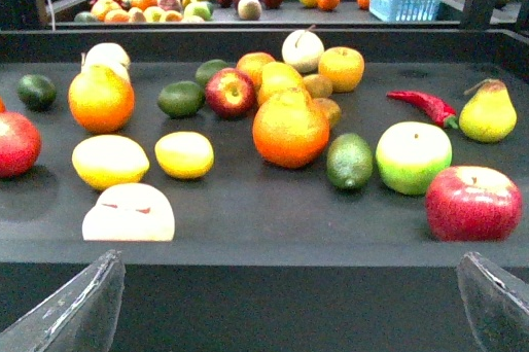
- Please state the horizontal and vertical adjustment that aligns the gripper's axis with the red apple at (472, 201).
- Move the gripper 7.6 inches right and 5.5 inches down.
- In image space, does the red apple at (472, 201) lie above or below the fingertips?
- The red apple at (472, 201) appears above the fingertips in the 2D image.
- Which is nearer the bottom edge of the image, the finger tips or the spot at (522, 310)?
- The spot at (522, 310) is closer to the bottom edge than the finger tips.
